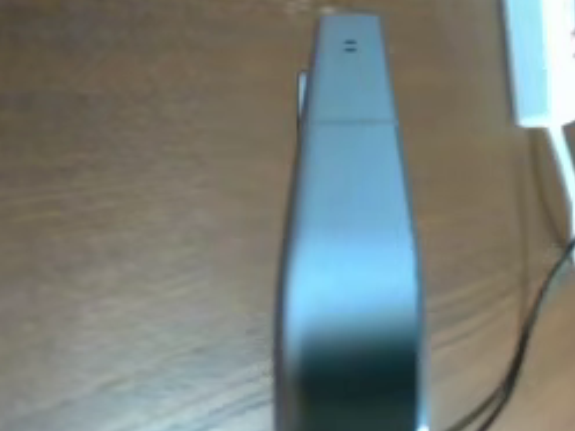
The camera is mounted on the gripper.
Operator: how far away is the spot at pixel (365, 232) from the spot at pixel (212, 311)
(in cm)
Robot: 21.1 centimetres.
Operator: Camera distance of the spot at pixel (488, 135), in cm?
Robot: 42.9 centimetres.
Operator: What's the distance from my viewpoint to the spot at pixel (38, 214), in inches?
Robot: 8.7 inches.
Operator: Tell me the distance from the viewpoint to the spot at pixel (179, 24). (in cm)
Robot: 26.5 centimetres.
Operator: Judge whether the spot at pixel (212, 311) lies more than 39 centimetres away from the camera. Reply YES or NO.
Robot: NO.
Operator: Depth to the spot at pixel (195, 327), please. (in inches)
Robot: 10.3 inches.
